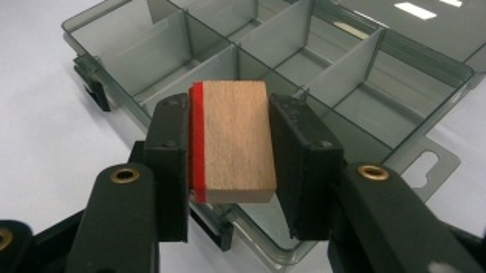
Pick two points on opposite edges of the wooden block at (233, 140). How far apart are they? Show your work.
Real span ≈ 3.5 cm
Edge pixels: (233, 81), (233, 202)
Apparent span = 202 - 81 = 121 px
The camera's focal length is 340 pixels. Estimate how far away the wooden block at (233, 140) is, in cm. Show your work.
Distance = focal length * real span / apparent span = 340 * 3.5 / 121 = 9.8 cm
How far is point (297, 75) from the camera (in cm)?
22.3
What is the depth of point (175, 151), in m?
0.074
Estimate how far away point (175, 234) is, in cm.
8.0
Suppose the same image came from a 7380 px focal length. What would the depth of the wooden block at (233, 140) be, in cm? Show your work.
Distance = focal length * real span / apparent span = 7380 * 3.5 / 121 = 213.5 cm
